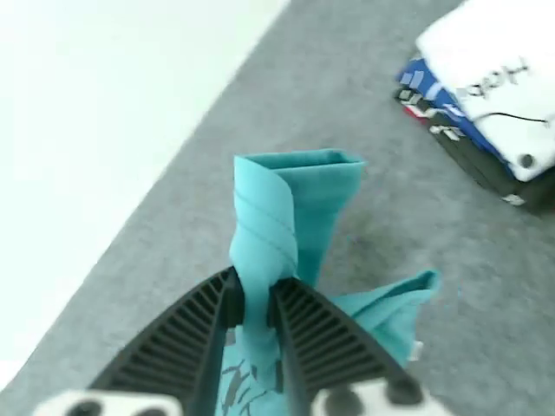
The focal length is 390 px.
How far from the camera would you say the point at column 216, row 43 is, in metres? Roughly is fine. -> 0.48 meters.
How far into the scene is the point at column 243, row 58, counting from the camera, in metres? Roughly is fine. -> 0.51 meters.
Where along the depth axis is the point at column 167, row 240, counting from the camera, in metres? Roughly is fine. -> 0.44 meters.
